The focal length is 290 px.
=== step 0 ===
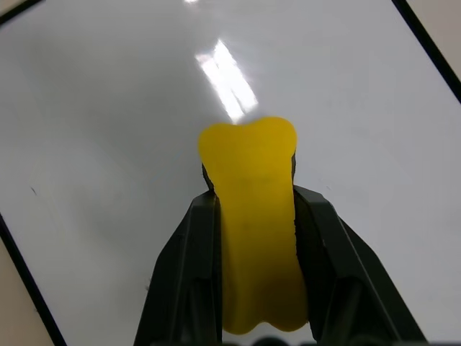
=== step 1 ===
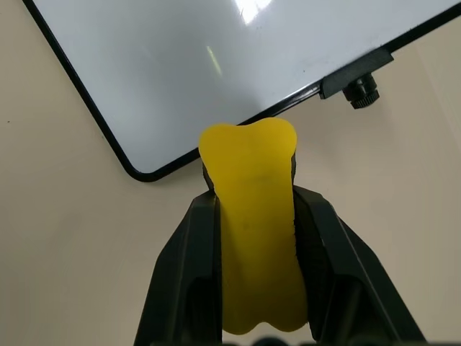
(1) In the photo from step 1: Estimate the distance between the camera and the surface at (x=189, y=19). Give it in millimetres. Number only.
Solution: 128
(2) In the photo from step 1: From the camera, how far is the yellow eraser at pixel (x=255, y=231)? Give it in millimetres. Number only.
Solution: 81
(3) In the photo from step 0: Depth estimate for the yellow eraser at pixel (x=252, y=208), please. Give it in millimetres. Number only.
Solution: 81
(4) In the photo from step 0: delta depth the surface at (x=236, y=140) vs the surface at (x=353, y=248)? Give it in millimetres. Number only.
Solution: 23
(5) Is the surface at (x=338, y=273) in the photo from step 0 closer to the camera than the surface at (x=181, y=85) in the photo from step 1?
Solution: yes
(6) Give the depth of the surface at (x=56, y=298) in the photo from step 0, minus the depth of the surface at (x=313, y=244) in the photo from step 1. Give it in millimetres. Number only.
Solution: 45
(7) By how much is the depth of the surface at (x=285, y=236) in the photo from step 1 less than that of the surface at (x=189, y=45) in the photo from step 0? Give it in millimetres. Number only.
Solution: 42
